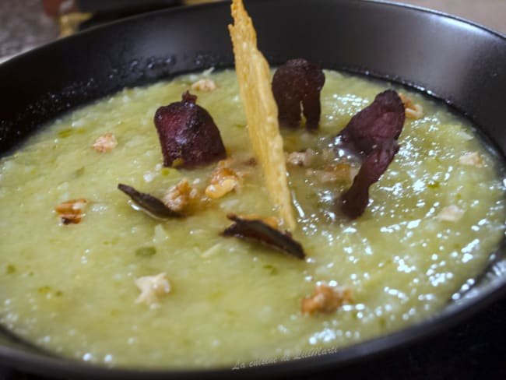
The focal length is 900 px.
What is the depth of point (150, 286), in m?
0.261
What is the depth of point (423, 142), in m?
0.325
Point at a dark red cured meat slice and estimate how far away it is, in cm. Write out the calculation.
Location: (374, 146)
Edges: (349, 217), (389, 89)
Span in the image = sqrt((389 - 349)**2 + (217 - 89)**2) = 134 px
Physical span ~ 4.6 cm
Distance = focal length * physical span / span in the image = 900 * 4.6 / 134 = 30.9 cm
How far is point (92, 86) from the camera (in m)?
0.382
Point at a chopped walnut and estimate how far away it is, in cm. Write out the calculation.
Location: (325, 299)
Edges: (300, 307), (350, 291)
Span in the image = sqrt((350 - 300)**2 + (307 - 291)**2) = 52 px
Physical span ~ 1.5 cm
Distance = focal length * physical span / span in the image = 900 * 1.5 / 52 = 26.0 cm
